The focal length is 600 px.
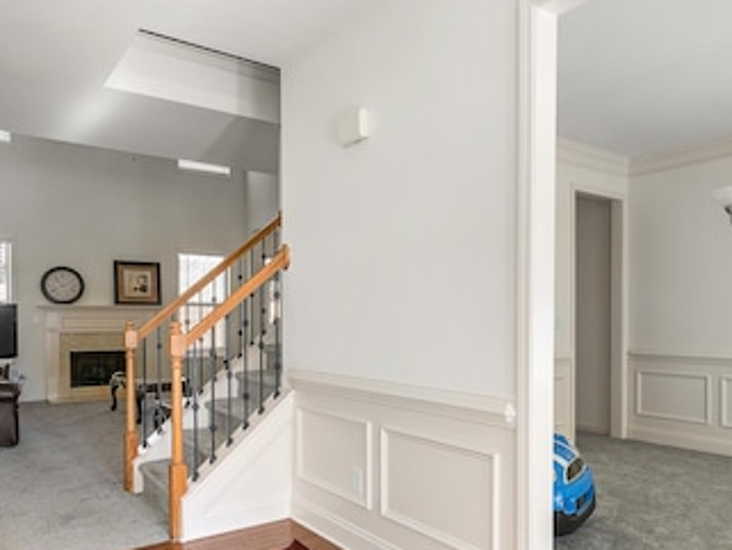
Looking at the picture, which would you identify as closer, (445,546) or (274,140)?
(445,546)

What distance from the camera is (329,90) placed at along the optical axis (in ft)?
10.9

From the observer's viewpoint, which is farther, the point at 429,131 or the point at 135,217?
the point at 135,217

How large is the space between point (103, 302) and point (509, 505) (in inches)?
312

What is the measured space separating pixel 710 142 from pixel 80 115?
5018 millimetres

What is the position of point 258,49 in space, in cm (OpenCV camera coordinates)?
(-60, -125, 354)

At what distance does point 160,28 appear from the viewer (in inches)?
130

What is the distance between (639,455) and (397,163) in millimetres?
3687

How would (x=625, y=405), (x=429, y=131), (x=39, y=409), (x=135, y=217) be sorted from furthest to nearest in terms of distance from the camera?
1. (x=135, y=217)
2. (x=39, y=409)
3. (x=625, y=405)
4. (x=429, y=131)

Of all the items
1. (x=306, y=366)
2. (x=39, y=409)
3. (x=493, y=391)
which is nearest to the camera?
(x=493, y=391)

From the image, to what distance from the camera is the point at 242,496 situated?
129 inches

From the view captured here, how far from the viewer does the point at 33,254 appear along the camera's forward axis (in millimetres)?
8391

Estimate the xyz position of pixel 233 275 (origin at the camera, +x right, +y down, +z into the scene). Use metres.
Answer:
(-1.44, 0.04, 6.63)

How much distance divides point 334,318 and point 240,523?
4.18 feet

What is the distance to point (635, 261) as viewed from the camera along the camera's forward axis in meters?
5.75

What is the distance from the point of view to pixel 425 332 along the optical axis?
8.41 feet

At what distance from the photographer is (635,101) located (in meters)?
4.32

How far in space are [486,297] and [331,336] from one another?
114 centimetres

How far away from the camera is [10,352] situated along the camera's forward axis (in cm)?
763

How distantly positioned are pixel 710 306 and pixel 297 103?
13.1ft

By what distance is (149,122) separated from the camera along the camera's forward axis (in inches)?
172

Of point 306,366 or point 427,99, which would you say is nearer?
point 427,99

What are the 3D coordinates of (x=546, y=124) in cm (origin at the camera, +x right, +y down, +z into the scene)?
(64, -52, 214)
